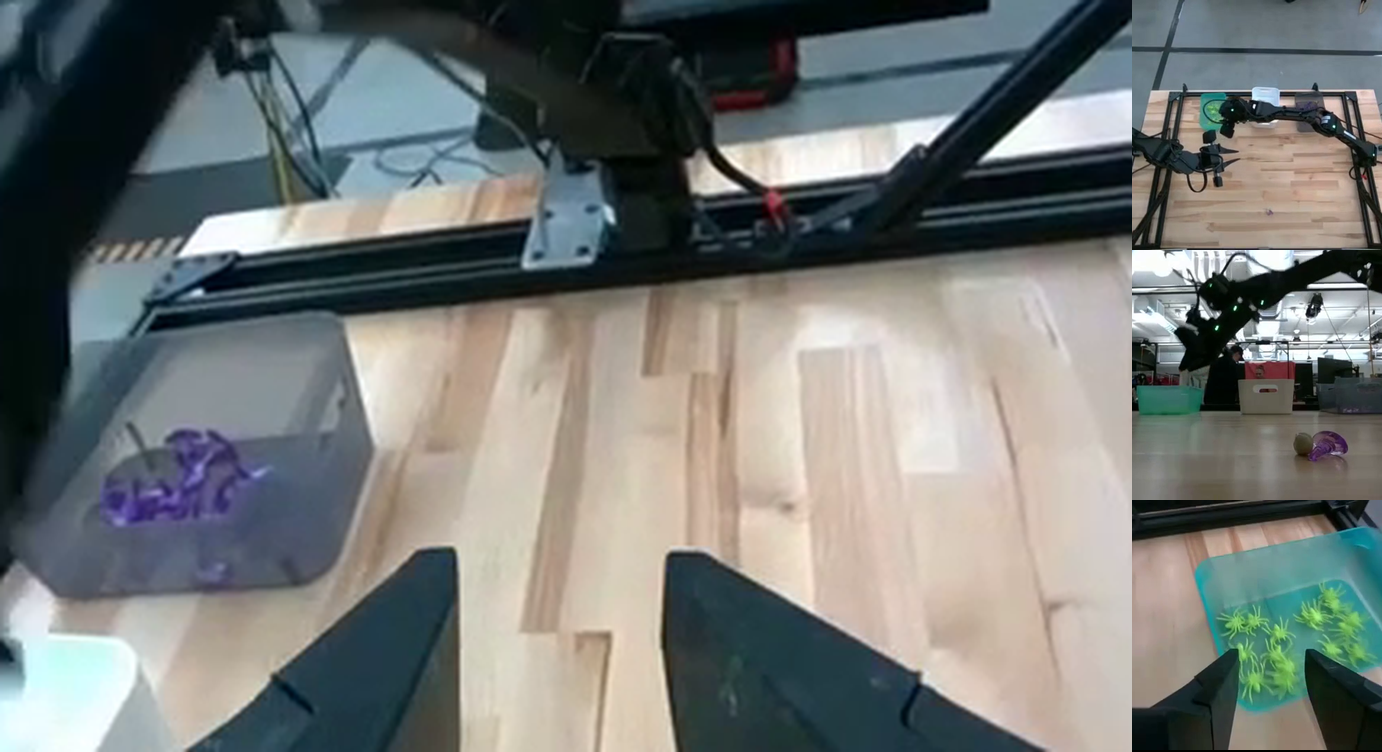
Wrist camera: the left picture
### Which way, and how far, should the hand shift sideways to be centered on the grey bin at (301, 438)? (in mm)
left: 92

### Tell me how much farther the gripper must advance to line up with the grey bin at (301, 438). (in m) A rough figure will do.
0.37

